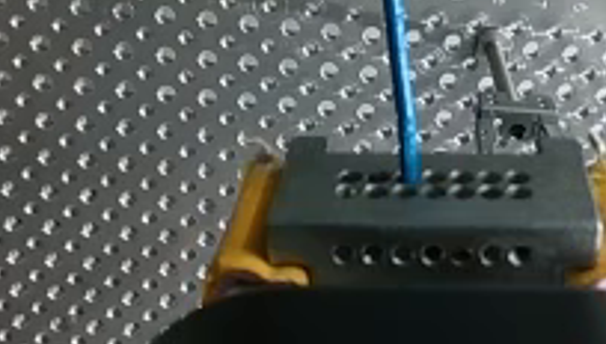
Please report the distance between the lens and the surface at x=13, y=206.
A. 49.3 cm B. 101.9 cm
A.
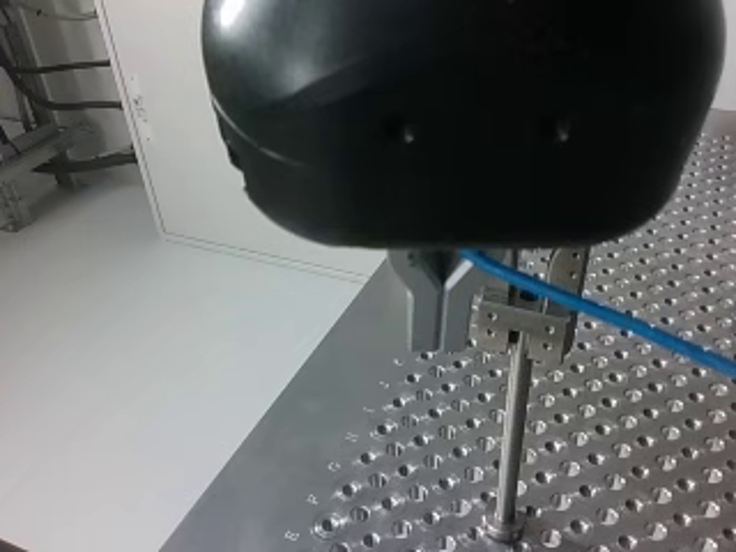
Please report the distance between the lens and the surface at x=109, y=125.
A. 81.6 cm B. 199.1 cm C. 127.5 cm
B.
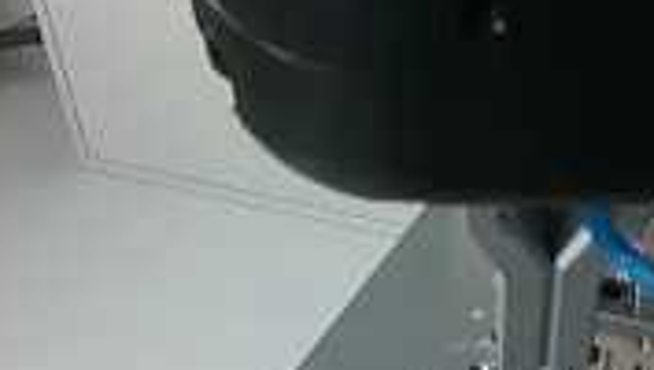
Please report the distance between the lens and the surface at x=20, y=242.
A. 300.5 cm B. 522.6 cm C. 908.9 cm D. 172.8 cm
D.
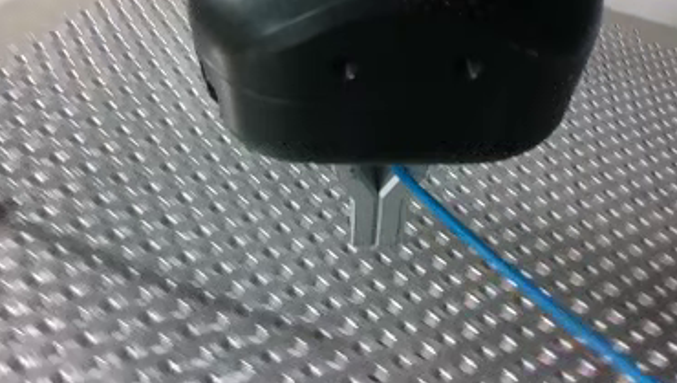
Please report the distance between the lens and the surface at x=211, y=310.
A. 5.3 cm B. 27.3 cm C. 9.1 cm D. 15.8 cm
B.
